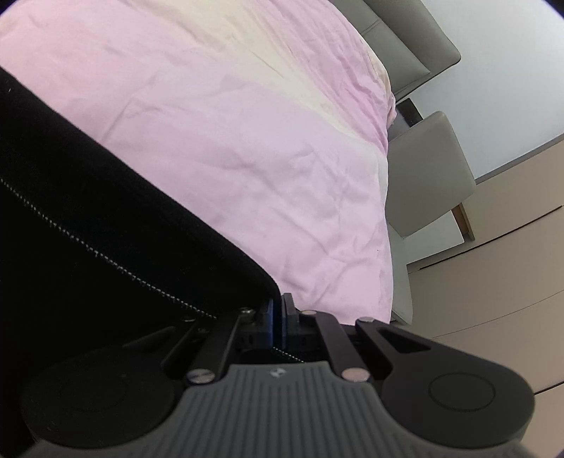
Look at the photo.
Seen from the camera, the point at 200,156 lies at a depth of 191 mm.
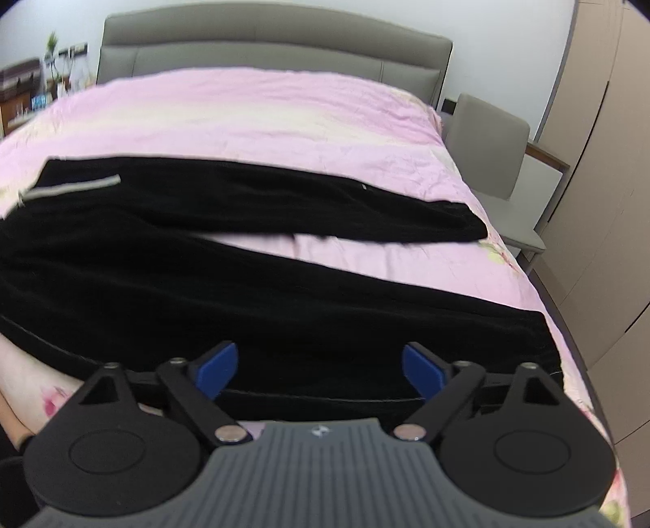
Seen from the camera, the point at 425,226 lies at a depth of 523 mm.
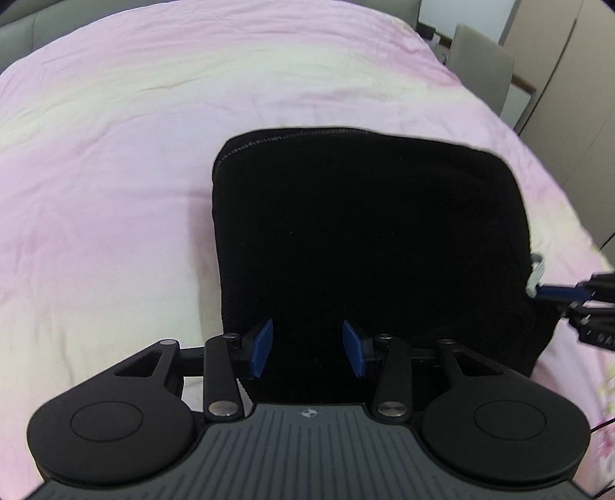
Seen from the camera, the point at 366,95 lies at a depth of 438 mm.
